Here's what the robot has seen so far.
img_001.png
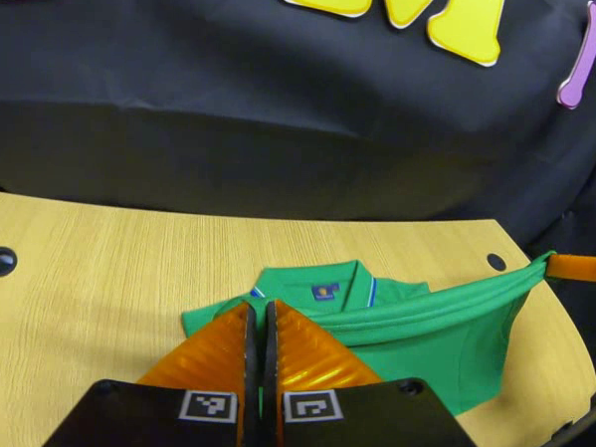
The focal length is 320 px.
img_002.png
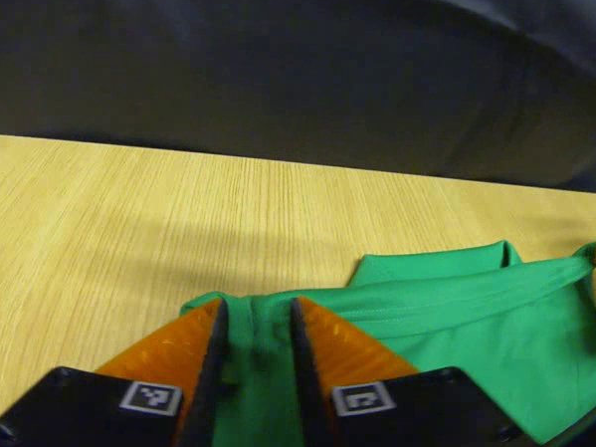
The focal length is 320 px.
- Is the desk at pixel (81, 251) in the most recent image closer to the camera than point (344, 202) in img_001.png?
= yes
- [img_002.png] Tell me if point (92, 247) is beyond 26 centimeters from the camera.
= no
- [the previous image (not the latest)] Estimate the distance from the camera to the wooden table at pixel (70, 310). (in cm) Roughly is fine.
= 27
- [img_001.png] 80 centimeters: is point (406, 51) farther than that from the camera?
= no
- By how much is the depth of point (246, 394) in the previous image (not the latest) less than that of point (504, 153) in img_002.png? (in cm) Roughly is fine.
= 20
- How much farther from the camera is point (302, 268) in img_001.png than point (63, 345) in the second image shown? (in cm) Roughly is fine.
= 30
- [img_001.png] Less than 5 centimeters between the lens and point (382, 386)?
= no
